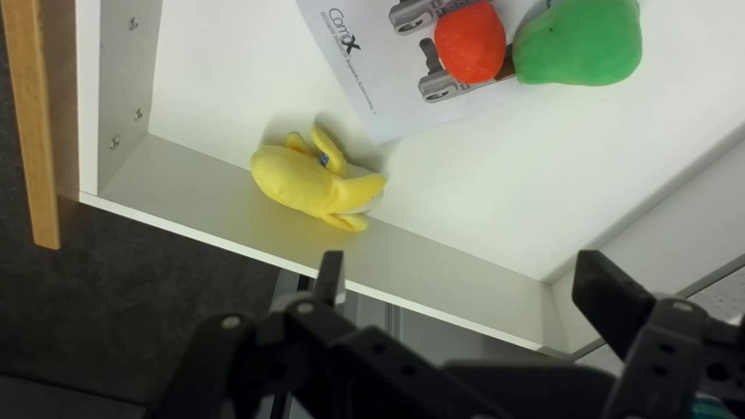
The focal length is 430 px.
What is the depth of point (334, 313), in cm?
11.5
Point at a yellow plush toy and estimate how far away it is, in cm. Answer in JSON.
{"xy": [311, 182], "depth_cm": 39.2}
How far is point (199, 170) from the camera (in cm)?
41.5
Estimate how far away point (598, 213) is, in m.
0.437
